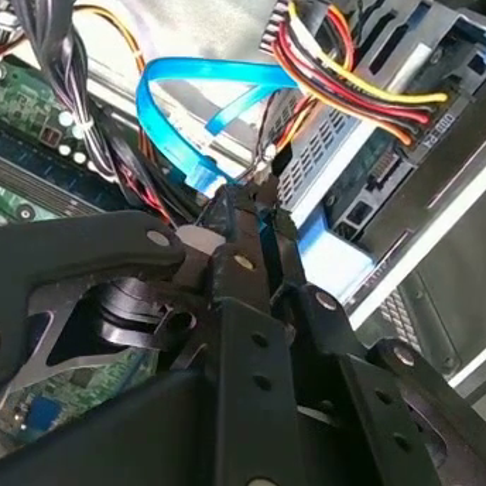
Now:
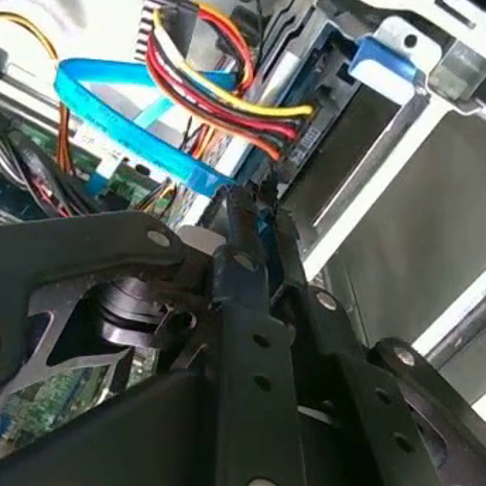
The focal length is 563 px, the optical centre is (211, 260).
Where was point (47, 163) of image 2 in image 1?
[135, 150]
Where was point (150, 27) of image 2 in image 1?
[282, 18]
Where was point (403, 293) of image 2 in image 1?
[480, 277]
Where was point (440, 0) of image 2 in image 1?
out of view
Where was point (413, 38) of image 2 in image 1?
out of view
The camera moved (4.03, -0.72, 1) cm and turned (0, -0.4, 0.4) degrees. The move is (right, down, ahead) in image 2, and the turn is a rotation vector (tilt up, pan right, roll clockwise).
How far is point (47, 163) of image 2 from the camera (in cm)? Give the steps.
In image 1: (135, 150)
Lens distortion: small
Corrected for the turn = (135, 150) rotated by (0, 0.4, -0.4) degrees = (138, 151)
Parallax in x = 138 - 47 = 91 px
Pixels from centre = 138 - 211 = -73 px
Depth = (focal length * move right - pixels from centre * move ahead) / parallax = (563 * 4.03 - (-73) * 1) / 91 = (2268.89 - (-73)) / 91 = 2341.89 / 91 = 25.7 cm
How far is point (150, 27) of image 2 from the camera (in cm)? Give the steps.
In image 1: (282, 18)
Lens distortion: small
Corrected for the turn = (282, 18) rotated by (0, 0.4, -0.4) degrees = (284, 17)
Parallax in x = 284 - 150 = 134 px
Pixels from centre = 284 - 211 = 73 px
Depth = (focal length * move right - pixels from centre * move ahead) / parallax = (563 * 4.03 - 73 * 1) / 134 = (2268.89 - 73) / 134 = 2195.89 / 134 = 16.4 cm
